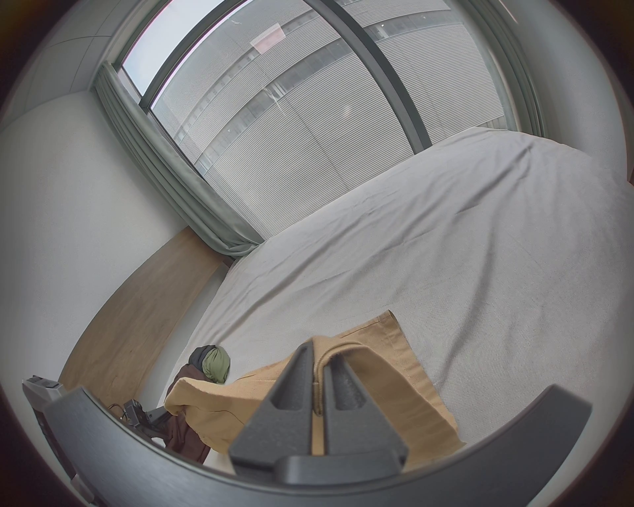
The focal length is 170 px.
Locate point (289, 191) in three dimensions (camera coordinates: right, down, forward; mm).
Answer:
(-193, -430, 1148)

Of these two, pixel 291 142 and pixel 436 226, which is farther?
pixel 291 142

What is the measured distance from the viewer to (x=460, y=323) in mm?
195

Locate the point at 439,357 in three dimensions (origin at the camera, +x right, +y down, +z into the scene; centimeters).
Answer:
(16.9, 14.3, 18.2)

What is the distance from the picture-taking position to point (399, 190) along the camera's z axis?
1.999 feet

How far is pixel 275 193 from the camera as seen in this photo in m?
1.16

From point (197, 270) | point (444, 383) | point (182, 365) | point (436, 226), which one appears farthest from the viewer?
point (197, 270)

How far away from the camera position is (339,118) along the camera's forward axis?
2.823 ft

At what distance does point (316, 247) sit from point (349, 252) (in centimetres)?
17.8

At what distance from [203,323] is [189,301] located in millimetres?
257

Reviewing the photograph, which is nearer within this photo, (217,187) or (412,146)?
(412,146)

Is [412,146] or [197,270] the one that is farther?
[197,270]

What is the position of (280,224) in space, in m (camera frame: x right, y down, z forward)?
(-0.280, -0.224, 1.297)

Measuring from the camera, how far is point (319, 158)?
1009 millimetres

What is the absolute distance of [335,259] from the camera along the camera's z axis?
0.52 meters

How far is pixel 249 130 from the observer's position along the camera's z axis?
3.059 feet

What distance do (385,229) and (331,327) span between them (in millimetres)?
317

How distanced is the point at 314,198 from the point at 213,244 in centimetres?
82.6

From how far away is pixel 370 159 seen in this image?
0.98 metres

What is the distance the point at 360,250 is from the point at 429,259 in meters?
0.20

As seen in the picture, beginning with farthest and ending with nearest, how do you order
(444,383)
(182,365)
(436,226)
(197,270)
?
(197,270)
(182,365)
(436,226)
(444,383)

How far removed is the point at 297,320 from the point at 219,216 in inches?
41.03

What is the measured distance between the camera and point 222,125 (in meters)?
0.91
